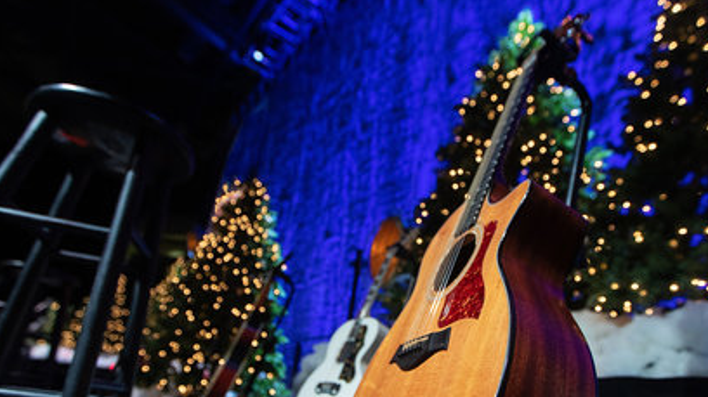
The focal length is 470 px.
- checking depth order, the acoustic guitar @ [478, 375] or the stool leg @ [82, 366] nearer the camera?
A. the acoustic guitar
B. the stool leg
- A. the acoustic guitar
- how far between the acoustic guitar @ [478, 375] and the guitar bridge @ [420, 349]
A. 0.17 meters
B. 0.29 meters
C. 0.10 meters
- A. 0.17 meters
